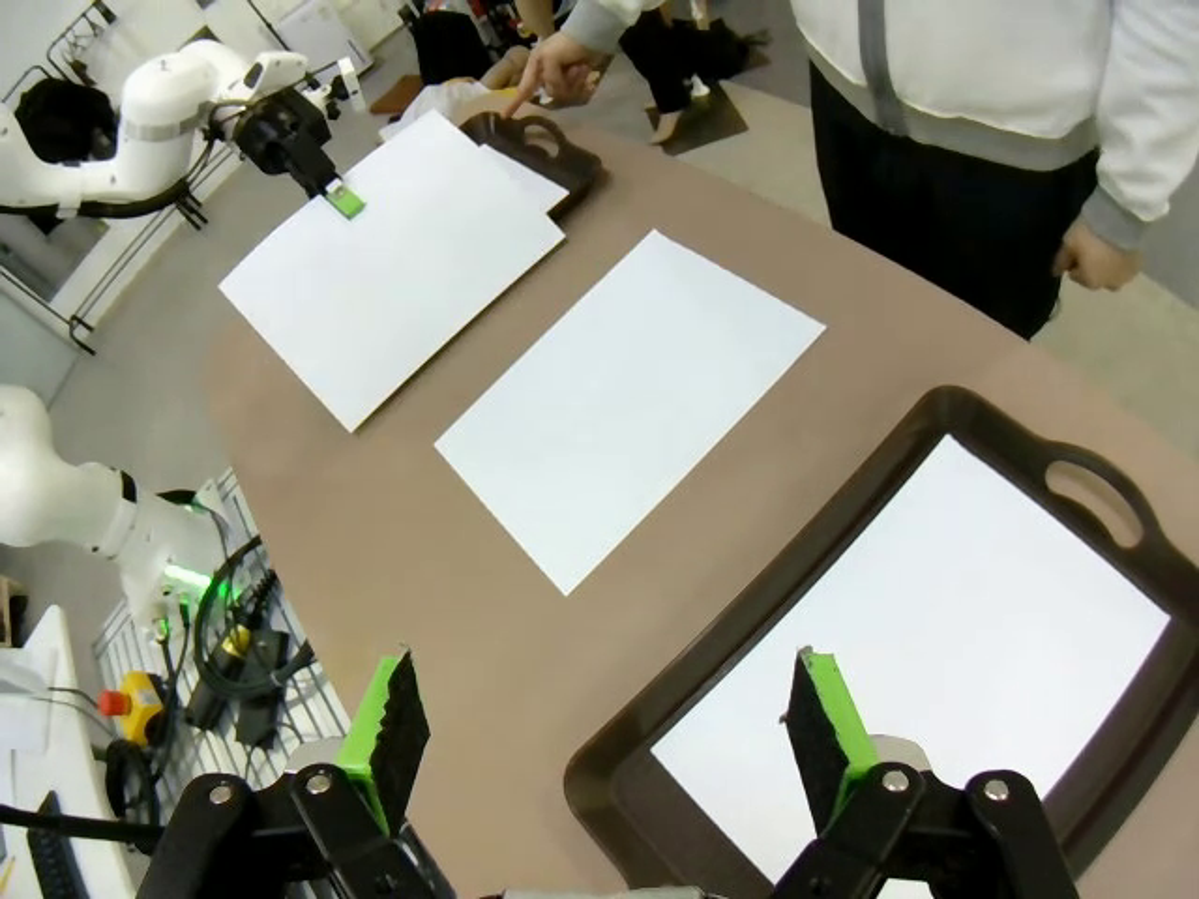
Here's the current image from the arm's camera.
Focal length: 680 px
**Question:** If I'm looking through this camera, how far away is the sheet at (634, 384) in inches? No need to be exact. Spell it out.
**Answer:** twenty-two inches

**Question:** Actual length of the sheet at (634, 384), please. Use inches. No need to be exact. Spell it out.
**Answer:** twelve inches

